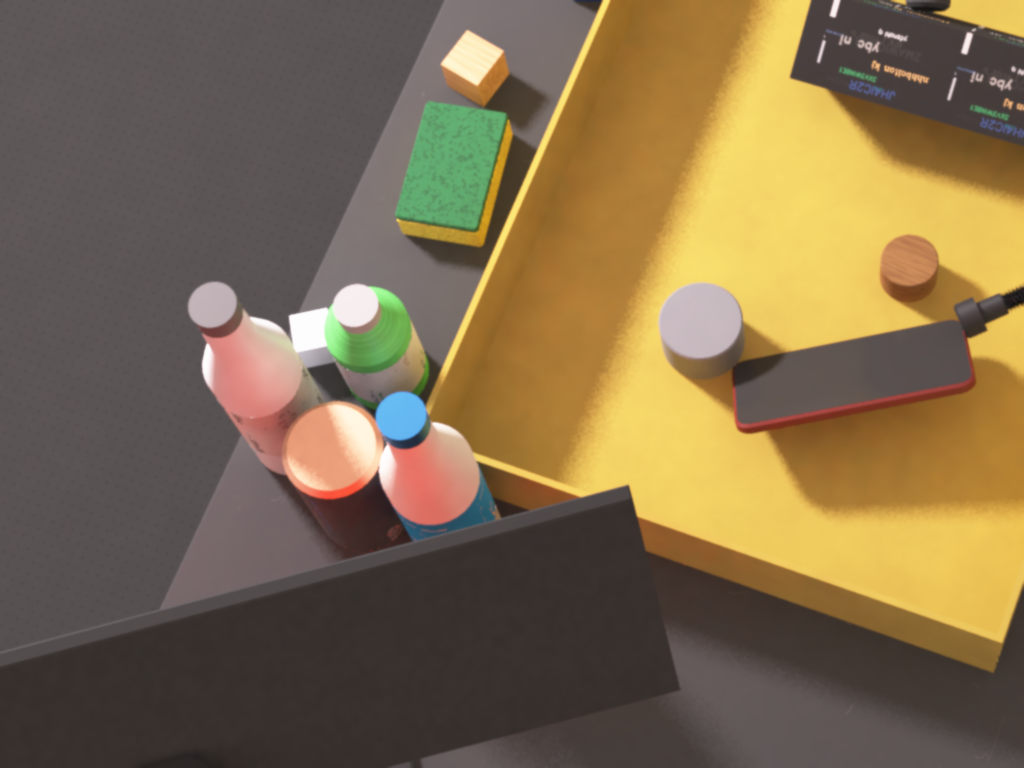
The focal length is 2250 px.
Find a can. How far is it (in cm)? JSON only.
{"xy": [342, 474], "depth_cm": 143.2}
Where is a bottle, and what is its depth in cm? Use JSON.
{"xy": [375, 344], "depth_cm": 149.1}
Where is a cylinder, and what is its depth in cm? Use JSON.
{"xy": [909, 268], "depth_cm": 153.1}
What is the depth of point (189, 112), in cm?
266.2
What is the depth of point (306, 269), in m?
2.567
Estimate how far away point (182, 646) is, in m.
1.048
